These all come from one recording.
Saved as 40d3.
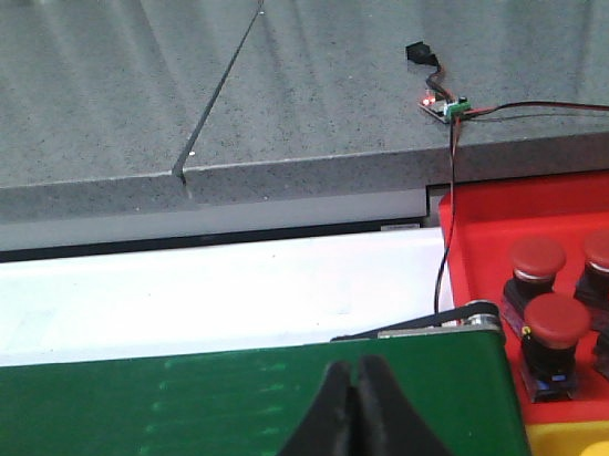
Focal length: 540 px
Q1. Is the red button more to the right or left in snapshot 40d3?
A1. Right

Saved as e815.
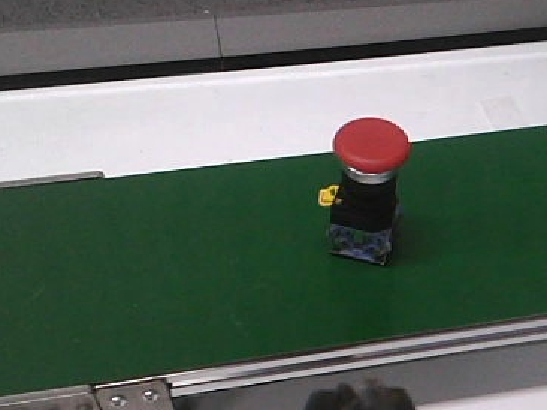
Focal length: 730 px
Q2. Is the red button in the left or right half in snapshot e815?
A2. Right

